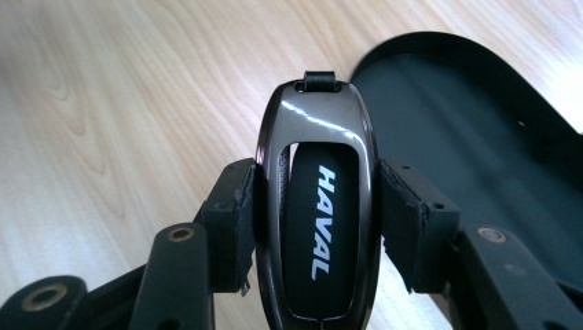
> What's the depth to the tray at pixel <468, 138>? Report lengths in cm. A rough figure will do.
25 cm
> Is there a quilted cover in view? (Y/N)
N
